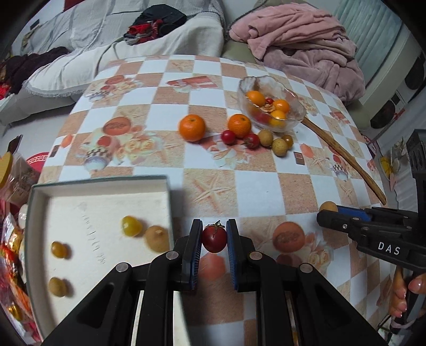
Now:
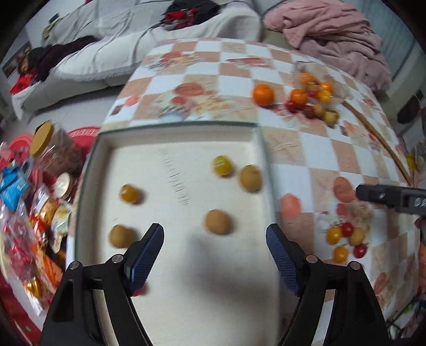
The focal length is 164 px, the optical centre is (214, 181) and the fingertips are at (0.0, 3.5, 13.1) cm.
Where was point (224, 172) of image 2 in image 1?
[133, 232]
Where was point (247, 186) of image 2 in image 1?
[153, 247]
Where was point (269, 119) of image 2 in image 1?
[197, 159]
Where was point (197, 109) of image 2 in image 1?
[119, 152]
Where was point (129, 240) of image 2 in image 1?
[63, 290]
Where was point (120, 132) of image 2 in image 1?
[47, 186]
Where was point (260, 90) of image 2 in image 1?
[188, 123]
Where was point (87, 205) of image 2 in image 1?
[32, 256]
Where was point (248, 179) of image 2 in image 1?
[153, 241]
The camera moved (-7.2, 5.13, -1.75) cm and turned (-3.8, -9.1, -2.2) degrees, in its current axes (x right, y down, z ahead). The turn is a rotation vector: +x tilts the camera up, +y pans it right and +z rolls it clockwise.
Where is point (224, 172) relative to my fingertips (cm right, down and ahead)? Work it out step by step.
Same point in image 1: (133, 232)
Lens distortion: too large to triangulate
Depth by eye ≈ 17.7 cm
Right of the camera = (x − centre x) × depth / focal length = (224 − 214) × 17.7 / 164 = 1.1 cm
Down from the camera = (y − centre y) × depth / focal length = (172 − 181) × 17.7 / 164 = -1.0 cm
Offset = (right, down, depth) − fingertips = (1.1, -1.0, 17.7) − (0.0, 3.5, 13.1) = (1.1, -4.5, 4.6) cm
Is that point where the fingertips would close? no
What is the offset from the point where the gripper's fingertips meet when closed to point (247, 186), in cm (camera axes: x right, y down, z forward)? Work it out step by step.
Same point in image 1: (153, 247)
Lens distortion: too large to triangulate
Depth by eye ≈ 16.9 cm
Right of the camera = (x − centre x) × depth / focal length = (247 − 214) × 16.9 / 164 = 3.4 cm
Down from the camera = (y − centre y) × depth / focal length = (186 − 181) × 16.9 / 164 = 0.5 cm
Offset = (right, down, depth) − fingertips = (3.4, 0.5, 16.9) − (0.0, 3.5, 13.1) = (3.4, -3.0, 3.8) cm
Is that point where the fingertips would close? no
